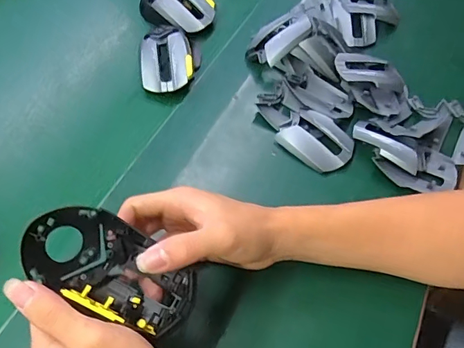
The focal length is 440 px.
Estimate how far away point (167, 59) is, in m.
0.511
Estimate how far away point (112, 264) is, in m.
0.282
